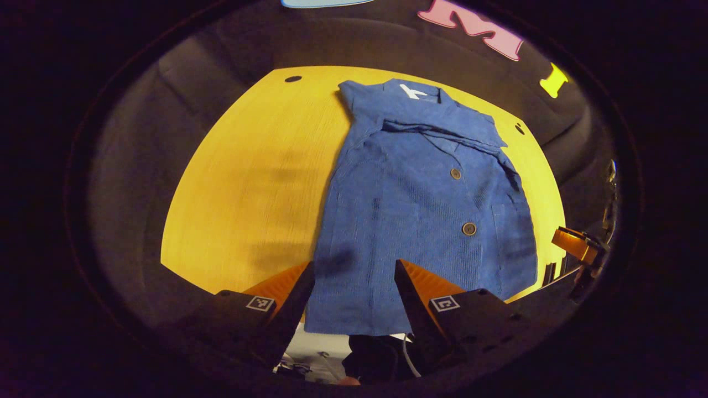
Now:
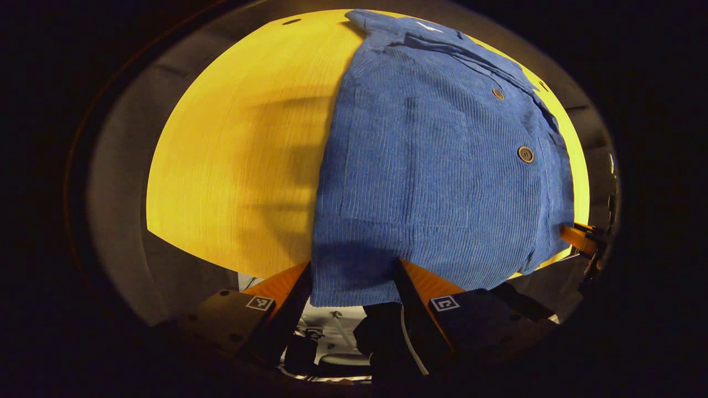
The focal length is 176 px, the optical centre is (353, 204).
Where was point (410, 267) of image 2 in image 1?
on the gripper
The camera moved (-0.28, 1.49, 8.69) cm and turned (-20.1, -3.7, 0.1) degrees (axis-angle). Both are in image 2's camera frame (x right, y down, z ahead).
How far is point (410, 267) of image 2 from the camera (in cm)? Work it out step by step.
Same point in image 1: it moves with the camera, so can't triangulate
Estimated depth ≈ 12.0 cm
